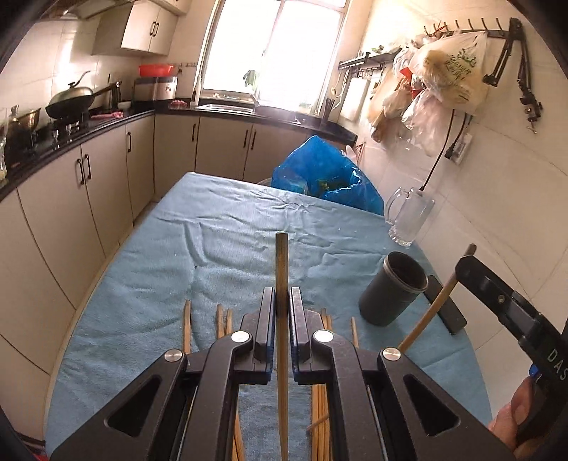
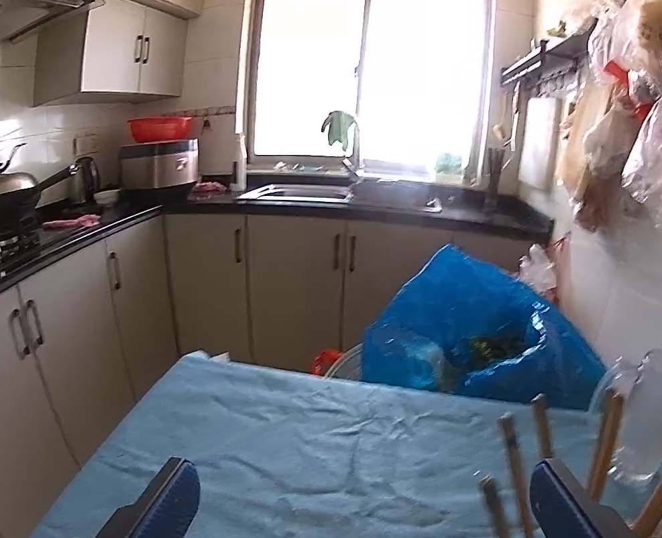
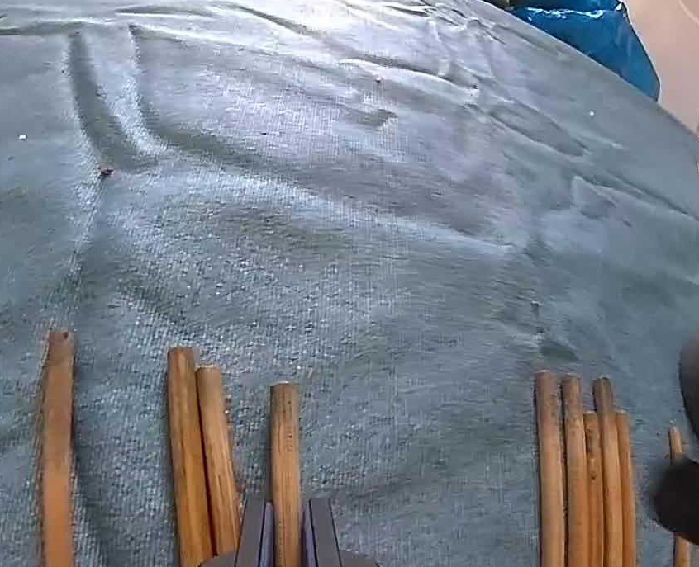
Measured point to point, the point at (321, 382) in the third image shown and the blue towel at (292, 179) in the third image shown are 82 mm apart.
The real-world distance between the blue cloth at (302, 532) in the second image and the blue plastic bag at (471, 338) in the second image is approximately 572 mm.
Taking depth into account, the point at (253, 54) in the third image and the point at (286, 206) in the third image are 105 mm apart.
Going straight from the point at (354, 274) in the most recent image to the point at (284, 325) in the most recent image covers 34 mm.
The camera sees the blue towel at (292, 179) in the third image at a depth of 189 mm.
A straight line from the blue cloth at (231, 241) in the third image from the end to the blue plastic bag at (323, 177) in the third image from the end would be 604 mm long.
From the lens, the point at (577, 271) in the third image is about 224 mm away.
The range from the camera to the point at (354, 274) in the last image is 173 mm.
